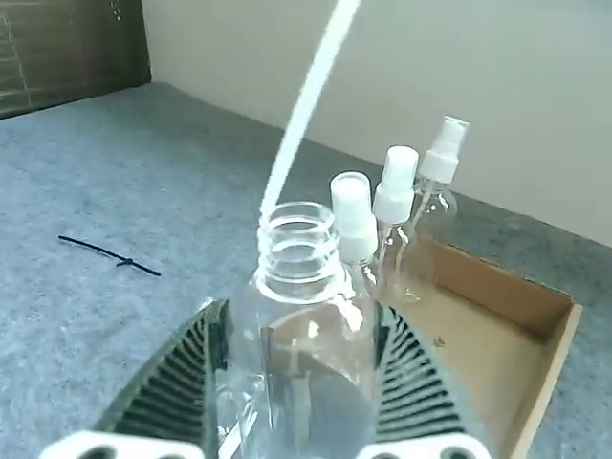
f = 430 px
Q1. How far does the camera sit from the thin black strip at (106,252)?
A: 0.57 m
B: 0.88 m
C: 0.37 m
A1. C

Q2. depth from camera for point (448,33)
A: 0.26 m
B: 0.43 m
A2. B

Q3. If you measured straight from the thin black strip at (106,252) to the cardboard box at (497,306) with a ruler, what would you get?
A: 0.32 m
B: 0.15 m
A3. A

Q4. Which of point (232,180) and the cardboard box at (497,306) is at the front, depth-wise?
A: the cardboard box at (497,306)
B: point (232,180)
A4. A

